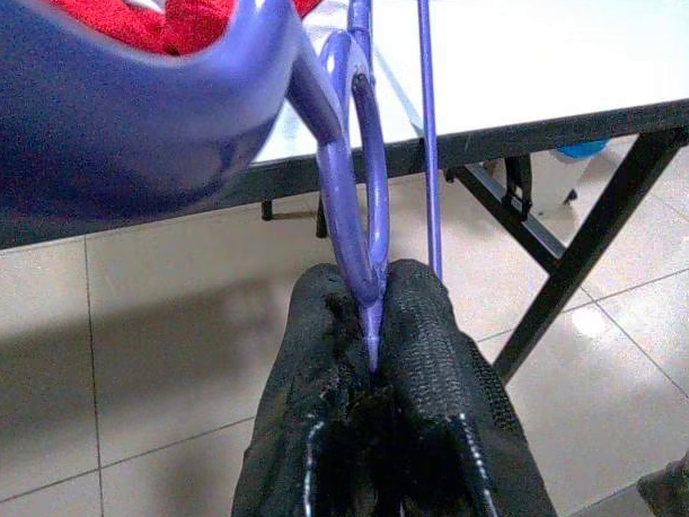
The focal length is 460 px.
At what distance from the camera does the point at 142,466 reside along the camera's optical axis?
0.749m

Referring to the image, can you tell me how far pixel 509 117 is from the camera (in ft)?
0.601

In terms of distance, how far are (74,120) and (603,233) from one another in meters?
0.498

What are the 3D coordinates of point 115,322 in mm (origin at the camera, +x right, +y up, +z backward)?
(-446, -124, -878)

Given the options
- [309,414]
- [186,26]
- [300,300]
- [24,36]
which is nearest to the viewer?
[24,36]

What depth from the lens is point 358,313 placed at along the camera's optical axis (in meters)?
0.074

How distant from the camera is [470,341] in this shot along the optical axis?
69 mm

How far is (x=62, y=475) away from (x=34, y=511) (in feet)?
0.179

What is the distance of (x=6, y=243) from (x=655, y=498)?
0.567 m

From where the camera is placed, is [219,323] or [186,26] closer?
[186,26]

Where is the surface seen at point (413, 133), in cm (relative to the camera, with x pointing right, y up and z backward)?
(2.5, 4.6, -16.8)

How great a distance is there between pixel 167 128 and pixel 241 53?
1.2cm

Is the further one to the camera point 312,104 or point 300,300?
point 300,300

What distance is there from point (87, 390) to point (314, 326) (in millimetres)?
888

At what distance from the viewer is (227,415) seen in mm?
813

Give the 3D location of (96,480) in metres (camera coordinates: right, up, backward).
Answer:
(-0.400, -0.357, -0.727)

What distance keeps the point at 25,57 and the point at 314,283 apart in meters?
0.055

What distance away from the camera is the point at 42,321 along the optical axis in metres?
0.861

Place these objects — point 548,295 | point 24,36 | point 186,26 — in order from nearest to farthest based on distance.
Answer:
point 24,36
point 186,26
point 548,295

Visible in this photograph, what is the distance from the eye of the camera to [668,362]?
40.51 inches

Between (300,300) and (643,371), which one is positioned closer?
(300,300)

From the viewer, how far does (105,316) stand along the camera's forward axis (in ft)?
2.899

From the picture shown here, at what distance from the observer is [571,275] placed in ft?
1.596
